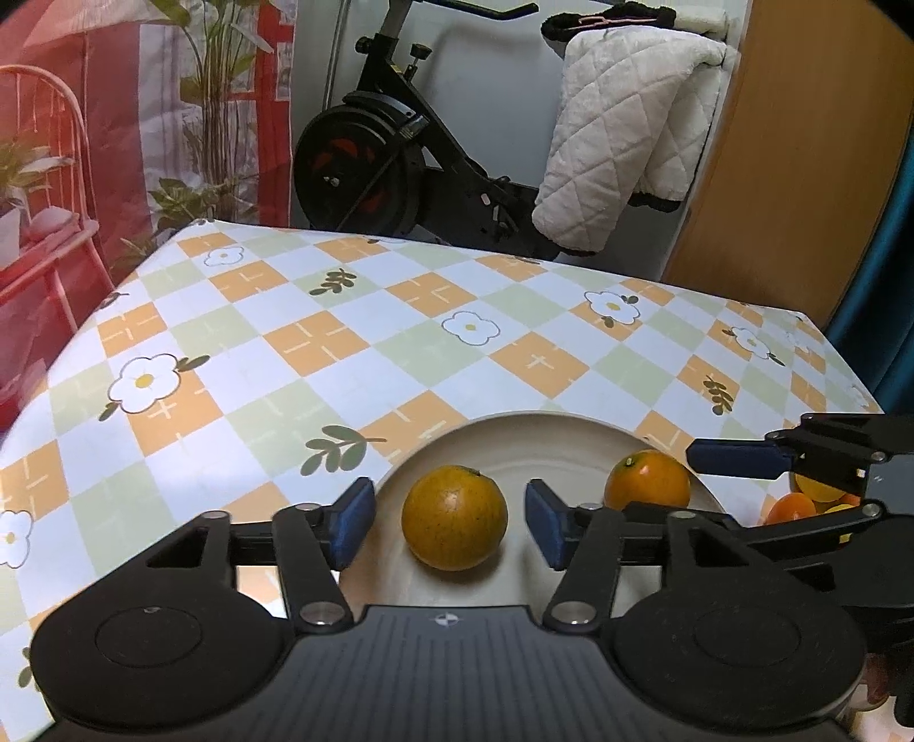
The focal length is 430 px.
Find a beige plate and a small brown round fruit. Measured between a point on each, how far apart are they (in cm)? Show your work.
Beige plate: pixel (569, 452), depth ~ 22.5 cm
Small brown round fruit: pixel (455, 511), depth ~ 15.6 cm
Offset across the image ~ 6.5 cm
Depth offset = 22.5 - 15.6 = 6.9 cm
Straight-line distance = sqrt(offset across the image**2 + depth offset**2) = sqrt(6.5**2 + 6.9**2) = 9.5 cm
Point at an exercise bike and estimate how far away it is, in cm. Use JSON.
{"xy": [360, 173], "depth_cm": 107.2}
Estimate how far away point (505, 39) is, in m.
0.937
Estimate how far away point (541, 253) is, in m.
0.896
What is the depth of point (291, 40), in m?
0.663
